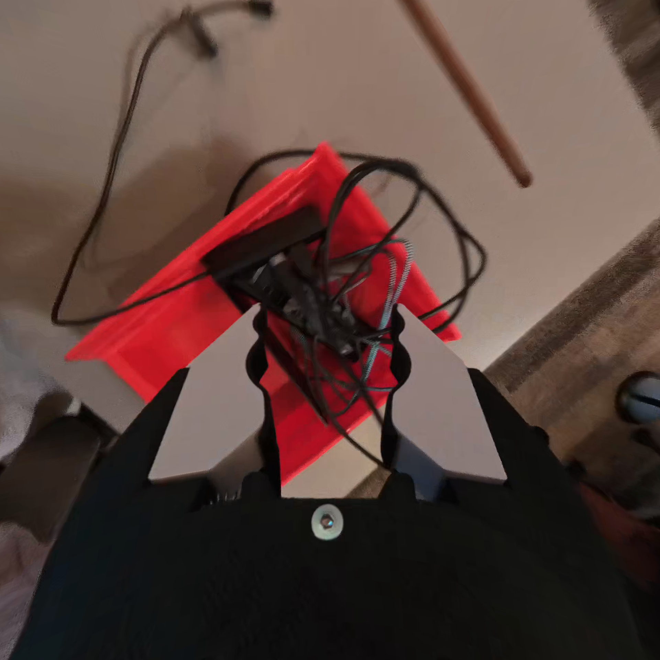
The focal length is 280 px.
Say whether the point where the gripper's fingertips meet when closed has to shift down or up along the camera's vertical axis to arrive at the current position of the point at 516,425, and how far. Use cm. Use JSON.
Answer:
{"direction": "down", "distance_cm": 3.8}

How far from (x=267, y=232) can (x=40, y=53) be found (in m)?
0.308

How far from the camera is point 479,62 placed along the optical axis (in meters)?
0.322

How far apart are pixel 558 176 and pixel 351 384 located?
37.3cm

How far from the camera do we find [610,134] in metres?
0.351

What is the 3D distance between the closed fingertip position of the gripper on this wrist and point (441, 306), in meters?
0.139

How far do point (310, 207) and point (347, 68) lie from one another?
0.196 metres

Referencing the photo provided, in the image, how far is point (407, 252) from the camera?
244mm

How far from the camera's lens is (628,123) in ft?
1.151

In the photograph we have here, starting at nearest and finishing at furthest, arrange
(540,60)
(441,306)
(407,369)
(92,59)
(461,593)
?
(461,593)
(407,369)
(441,306)
(92,59)
(540,60)

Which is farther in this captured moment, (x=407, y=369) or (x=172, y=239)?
(x=172, y=239)

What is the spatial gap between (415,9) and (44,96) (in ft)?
1.331

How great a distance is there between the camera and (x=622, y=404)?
1.226 meters

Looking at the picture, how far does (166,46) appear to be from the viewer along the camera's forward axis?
289 mm

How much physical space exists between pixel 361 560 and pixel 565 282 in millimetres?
468

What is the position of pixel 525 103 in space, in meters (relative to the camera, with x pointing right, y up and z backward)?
(0.236, 0.274, -0.335)

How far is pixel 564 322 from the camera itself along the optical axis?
116.5 centimetres

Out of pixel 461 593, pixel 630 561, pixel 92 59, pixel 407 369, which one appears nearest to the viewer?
pixel 461 593

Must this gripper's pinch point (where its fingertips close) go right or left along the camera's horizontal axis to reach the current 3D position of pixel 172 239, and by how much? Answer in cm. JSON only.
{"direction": "left", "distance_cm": 18.2}

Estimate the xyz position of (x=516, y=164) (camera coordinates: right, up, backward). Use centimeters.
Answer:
(23.2, 20.5, -34.4)

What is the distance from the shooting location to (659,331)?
1214 millimetres

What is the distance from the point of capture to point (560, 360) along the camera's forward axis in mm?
1188

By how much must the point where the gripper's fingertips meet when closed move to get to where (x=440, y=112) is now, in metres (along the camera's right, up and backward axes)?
(0.130, 0.243, -0.174)

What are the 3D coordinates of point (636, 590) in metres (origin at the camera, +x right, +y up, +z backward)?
(1.034, -0.878, -0.933)

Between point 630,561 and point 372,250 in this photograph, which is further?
point 630,561

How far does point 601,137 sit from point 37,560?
2.288 feet

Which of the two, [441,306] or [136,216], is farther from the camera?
[136,216]
